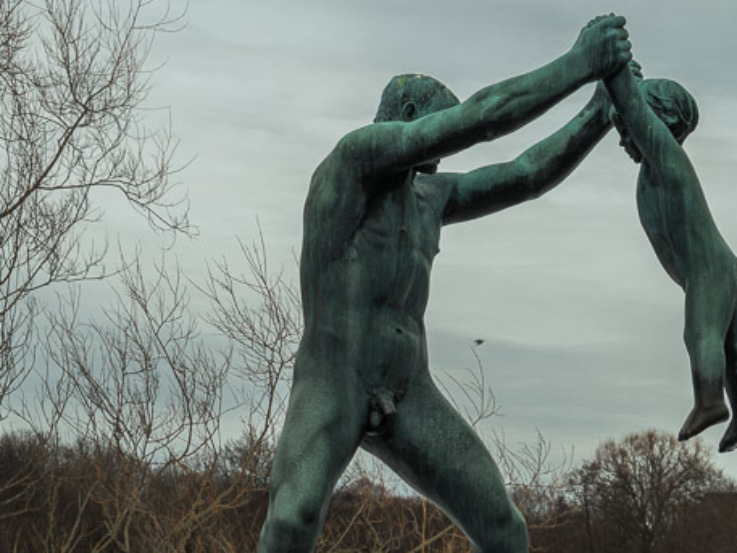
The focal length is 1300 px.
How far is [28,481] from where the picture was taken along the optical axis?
1331 cm

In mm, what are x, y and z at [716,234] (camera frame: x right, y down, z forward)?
(944, -111, 3569)

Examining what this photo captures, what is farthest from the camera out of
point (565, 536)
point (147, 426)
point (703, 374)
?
point (565, 536)

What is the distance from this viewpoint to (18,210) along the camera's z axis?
12.6 meters

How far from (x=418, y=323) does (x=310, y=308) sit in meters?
0.33

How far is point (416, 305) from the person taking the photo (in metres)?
3.76

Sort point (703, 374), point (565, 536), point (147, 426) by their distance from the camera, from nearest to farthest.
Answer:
point (703, 374)
point (147, 426)
point (565, 536)

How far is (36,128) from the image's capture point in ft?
42.7

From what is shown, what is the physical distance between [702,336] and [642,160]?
58 centimetres

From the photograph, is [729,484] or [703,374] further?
[729,484]

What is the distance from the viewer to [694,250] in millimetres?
3537

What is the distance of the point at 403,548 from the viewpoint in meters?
15.8

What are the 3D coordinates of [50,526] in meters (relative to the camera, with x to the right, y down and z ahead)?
(-2.89, 2.27, 11.65)

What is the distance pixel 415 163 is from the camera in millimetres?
3577

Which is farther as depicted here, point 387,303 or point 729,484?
point 729,484

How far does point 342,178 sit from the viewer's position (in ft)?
12.0

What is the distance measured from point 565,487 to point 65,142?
19.6 ft

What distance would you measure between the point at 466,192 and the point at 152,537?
881 centimetres

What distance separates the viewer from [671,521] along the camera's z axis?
4772 cm

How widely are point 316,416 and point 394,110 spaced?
102 cm

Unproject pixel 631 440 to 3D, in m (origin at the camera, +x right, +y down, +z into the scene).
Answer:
(9.94, 6.23, 49.12)

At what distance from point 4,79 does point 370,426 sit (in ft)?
33.7

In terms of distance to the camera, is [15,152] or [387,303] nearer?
[387,303]
